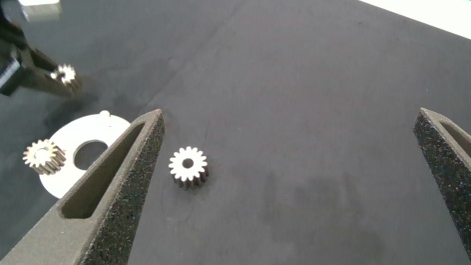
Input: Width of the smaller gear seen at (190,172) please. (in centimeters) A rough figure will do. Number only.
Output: 5
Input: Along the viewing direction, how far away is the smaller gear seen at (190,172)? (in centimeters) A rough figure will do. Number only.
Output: 43
